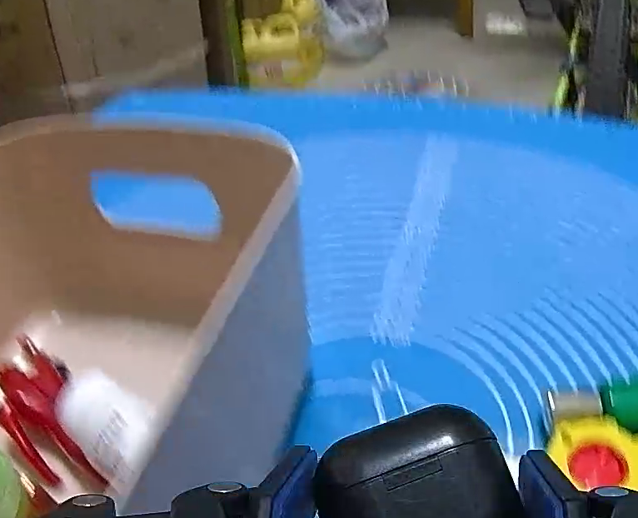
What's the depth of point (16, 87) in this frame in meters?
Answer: 0.953 m
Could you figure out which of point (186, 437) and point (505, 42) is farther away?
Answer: point (505, 42)
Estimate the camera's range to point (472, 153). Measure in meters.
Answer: 0.459 m
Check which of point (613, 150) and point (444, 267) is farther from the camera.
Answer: point (613, 150)
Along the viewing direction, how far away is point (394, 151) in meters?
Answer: 0.472 m
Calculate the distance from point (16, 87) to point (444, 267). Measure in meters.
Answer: 0.894 m
